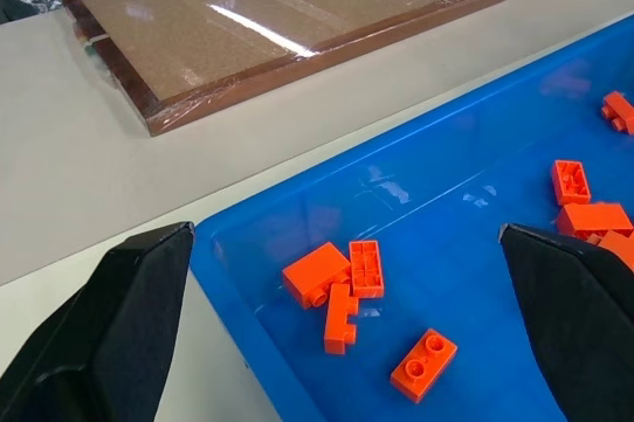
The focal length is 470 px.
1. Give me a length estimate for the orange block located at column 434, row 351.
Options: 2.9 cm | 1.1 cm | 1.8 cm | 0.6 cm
2.9 cm
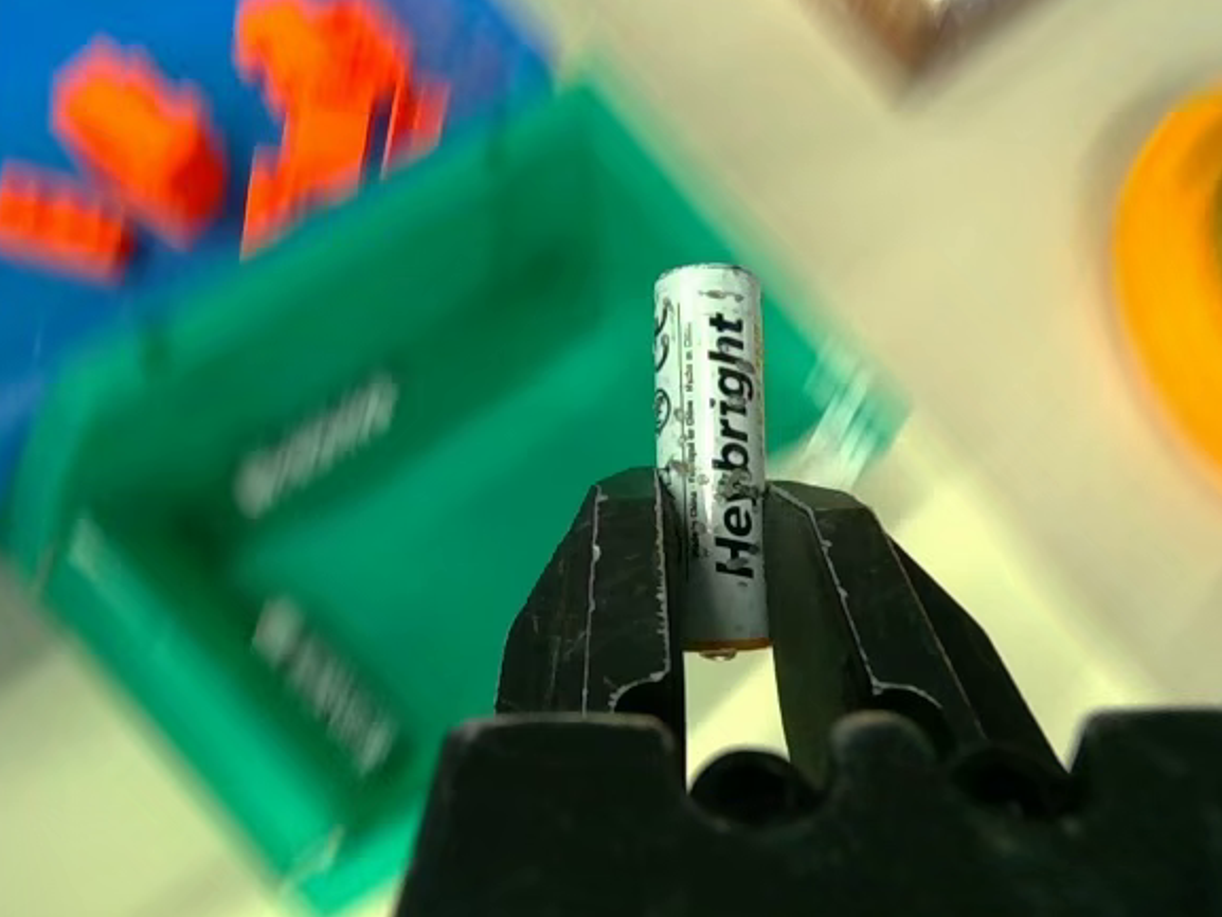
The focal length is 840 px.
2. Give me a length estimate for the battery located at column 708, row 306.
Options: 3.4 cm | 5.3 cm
5.3 cm
